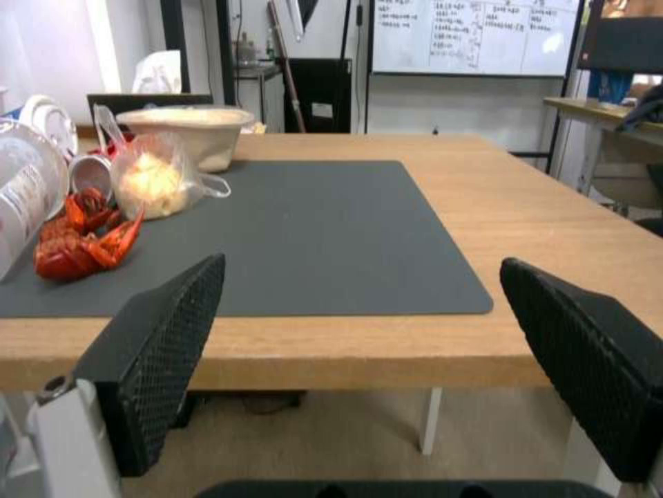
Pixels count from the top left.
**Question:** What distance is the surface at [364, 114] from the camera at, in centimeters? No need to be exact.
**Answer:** 266 cm

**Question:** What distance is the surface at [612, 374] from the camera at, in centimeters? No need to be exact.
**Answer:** 7 cm

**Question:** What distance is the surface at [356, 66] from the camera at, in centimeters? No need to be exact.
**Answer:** 256 cm

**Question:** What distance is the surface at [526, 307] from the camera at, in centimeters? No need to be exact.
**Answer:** 11 cm

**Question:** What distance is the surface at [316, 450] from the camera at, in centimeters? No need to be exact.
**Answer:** 104 cm

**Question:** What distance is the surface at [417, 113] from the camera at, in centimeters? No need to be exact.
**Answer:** 284 cm

